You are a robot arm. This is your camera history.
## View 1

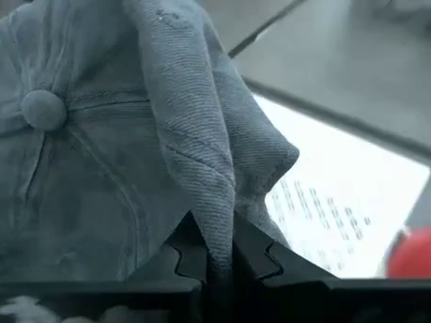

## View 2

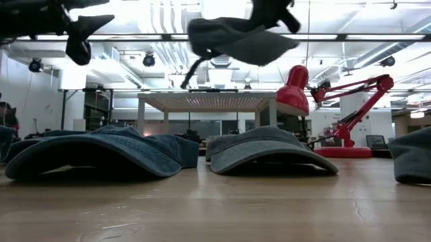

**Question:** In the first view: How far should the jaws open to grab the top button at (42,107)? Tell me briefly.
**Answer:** The top button at (42,107) is roughly 2.1 cm across.

